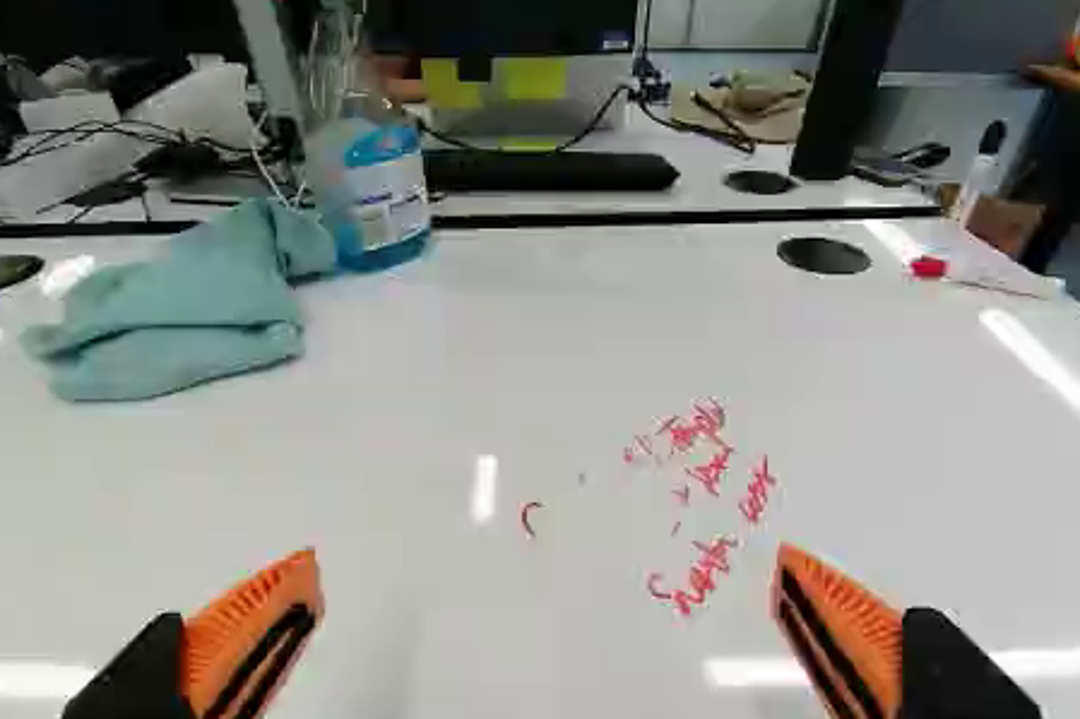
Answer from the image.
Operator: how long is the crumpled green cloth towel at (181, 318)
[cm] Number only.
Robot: 23.8
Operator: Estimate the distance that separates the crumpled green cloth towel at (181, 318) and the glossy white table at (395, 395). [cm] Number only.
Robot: 17.6
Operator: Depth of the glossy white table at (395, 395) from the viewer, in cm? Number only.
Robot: 39.9
